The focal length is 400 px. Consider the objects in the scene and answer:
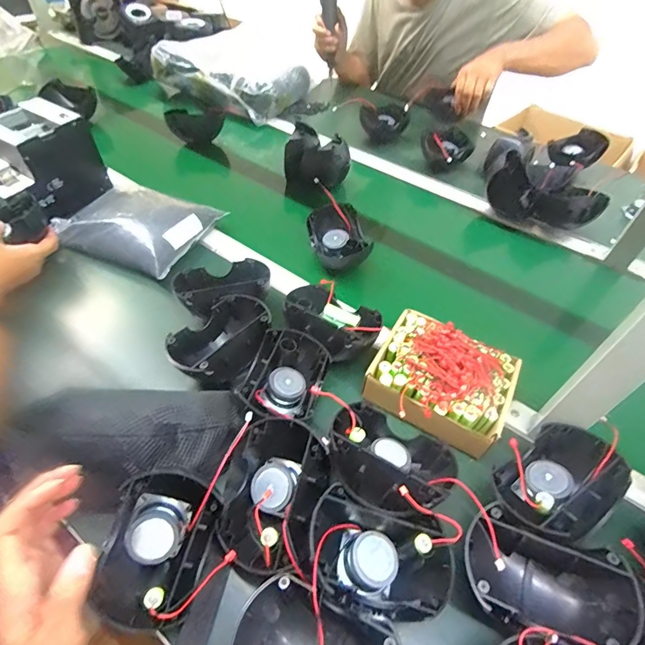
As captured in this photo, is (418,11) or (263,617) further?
(418,11)

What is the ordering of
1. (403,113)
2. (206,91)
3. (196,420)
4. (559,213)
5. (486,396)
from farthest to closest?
1. (206,91)
2. (403,113)
3. (559,213)
4. (486,396)
5. (196,420)

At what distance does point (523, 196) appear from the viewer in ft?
2.603

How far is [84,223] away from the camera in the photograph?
26.60 inches

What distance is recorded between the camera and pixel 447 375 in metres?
0.478

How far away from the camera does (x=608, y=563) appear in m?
0.348

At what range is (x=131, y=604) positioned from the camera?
36.3cm

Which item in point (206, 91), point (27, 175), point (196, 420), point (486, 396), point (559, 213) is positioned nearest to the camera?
point (196, 420)

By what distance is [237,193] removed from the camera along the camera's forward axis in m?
1.076

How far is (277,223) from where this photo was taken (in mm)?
1079

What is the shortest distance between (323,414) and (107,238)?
460 mm

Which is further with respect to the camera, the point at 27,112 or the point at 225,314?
the point at 27,112

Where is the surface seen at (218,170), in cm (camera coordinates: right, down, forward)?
(-27.0, -39.5, 104.4)

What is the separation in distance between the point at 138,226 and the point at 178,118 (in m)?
0.463

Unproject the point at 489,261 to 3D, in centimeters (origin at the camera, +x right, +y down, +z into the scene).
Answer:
(37.9, -13.9, 91.5)

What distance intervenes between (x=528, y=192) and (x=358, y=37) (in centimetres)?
85.1

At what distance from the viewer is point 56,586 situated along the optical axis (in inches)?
10.84

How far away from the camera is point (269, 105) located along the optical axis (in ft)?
3.430

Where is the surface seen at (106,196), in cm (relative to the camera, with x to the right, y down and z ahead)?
(-41.1, -24.1, 76.6)

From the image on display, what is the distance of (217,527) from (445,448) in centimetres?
24.6

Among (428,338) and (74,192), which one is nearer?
(428,338)

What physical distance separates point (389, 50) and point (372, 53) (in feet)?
0.487

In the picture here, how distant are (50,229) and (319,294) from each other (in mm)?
463
